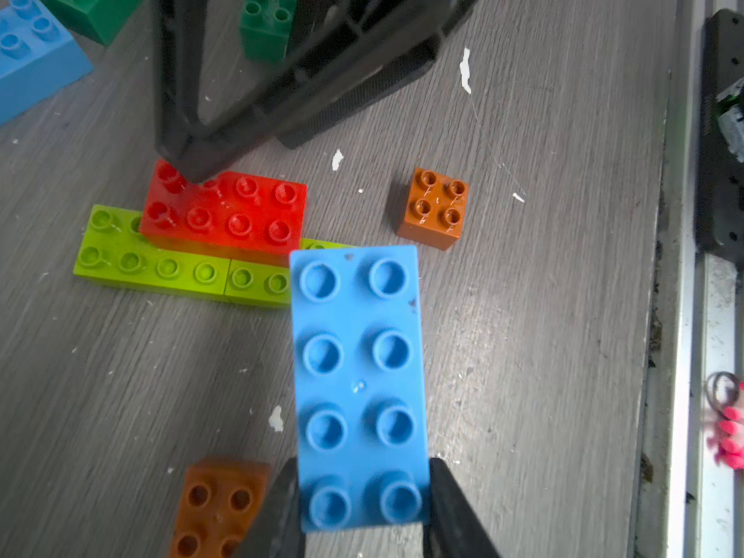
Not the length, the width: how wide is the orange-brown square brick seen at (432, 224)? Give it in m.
Maybe 0.031 meters.
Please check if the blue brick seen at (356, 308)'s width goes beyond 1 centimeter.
Yes
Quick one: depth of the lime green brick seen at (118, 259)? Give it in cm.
The depth is 14.5 centimeters.
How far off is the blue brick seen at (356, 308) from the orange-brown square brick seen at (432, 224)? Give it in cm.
The distance is about 11.4 centimeters.
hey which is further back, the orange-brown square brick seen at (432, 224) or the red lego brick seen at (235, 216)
The orange-brown square brick is farther.
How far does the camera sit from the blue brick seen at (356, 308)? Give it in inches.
Roughly 3.1 inches.
